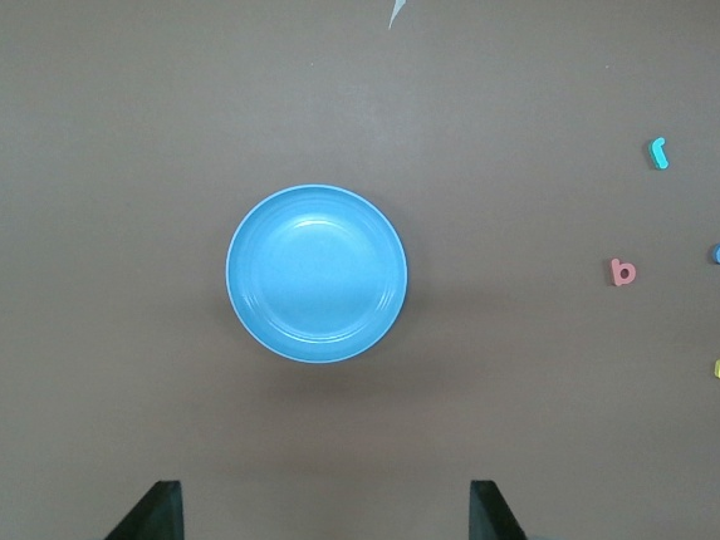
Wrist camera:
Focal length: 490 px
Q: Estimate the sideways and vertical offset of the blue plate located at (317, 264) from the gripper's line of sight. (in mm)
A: 36 mm left and 76 mm up in the gripper's own frame.
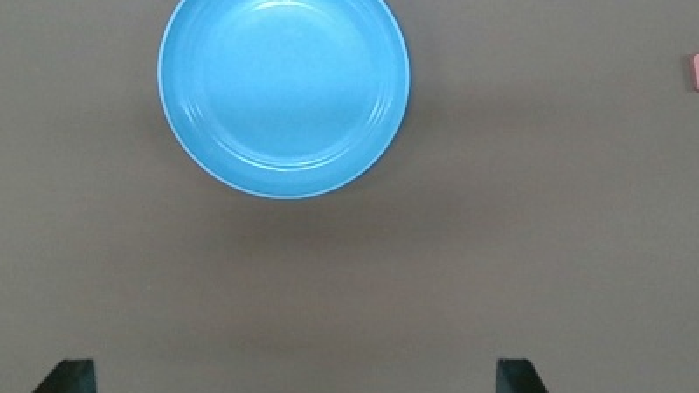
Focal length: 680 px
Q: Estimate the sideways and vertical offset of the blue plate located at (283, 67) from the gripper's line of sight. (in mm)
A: 36 mm left and 69 mm up in the gripper's own frame.
